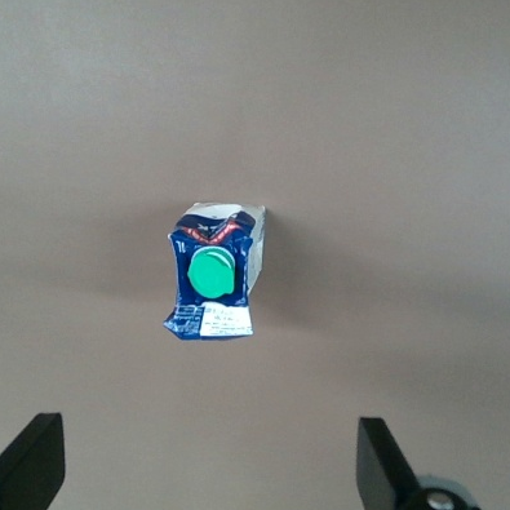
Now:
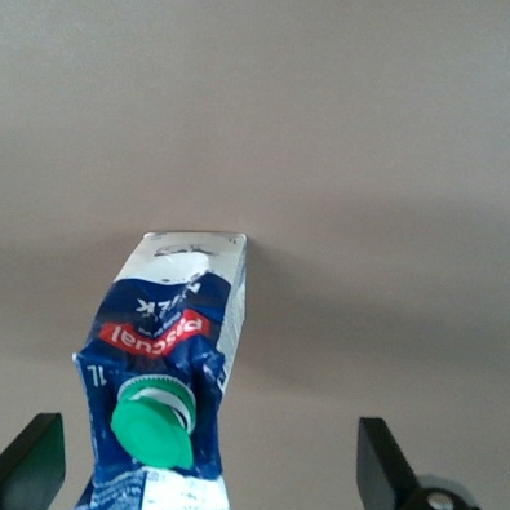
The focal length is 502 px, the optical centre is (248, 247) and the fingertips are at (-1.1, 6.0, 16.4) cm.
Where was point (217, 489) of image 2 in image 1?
[245, 313]
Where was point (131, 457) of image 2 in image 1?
[196, 296]
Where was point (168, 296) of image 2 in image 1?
[216, 223]
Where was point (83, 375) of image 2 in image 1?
[173, 245]
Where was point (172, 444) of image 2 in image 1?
[223, 278]
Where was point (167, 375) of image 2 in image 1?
[220, 247]
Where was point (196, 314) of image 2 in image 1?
[235, 222]
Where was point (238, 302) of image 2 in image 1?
[257, 252]
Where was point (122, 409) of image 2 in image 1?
[195, 262]
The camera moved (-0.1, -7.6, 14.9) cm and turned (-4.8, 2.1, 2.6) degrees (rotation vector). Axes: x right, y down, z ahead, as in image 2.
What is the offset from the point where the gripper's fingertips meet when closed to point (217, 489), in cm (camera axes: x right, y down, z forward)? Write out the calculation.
In image 1: (245, 313)
Lens distortion: small
Without the rotation = (245, 313) rotated by (4.8, -2.1, -2.6) degrees = (229, 271)
Shift in y = 271 - 489 = -218 px
Pixels from centre = 271 - 247 = 24 px
Depth = (focal length × move down - pixels from centre × move ahead) / shift = (502 × (-7.6) - 24 × 14.9) / (-218) = (-3815.2 - 357.6) / (-218) = -4172.8 / (-218) = 19.1 cm
Right of the camera = (x - centre x) × depth / focal length = (217 - 248) × 19.1 / 502 = -1.2 cm
Down from the camera = (y - centre y) × depth / focal length = (489 - 247) × 19.1 / 502 = 9.2 cm
From the fingertips = (right, down, depth) - fingertips = (-1.2, 9.2, 19.1) - (-1.1, 6.0, 16.4) = (-0.1, 3.2, 2.7) cm
Between the fingers? no
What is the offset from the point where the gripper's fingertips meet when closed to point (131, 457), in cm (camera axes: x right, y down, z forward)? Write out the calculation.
In image 1: (196, 296)
Lens distortion: small
Without the rotation = (196, 296) rotated by (4.8, -2.1, -2.6) degrees = (179, 257)
Shift in y = 257 - 457 = -200 px
Pixels from centre = 257 - 247 = 10 px
Depth = (focal length × move down - pixels from centre × move ahead) / shift = (502 × (-7.6) - 10 × 14.9) / (-200) = (-3815.2 - 149) / (-200) = -3964.2 / (-200) = 19.8 cm
Right of the camera = (x - centre x) × depth / focal length = (131 - 248) × 19.8 / 502 = -4.6 cm
Down from the camera = (y - centre y) × depth / focal length = (457 - 247) × 19.8 / 502 = 8.3 cm
From the fingertips = (right, down, depth) - fingertips = (-4.6, 8.3, 19.8) - (-1.1, 6.0, 16.4) = (-3.5, 2.3, 3.4) cm
Between the fingers? no
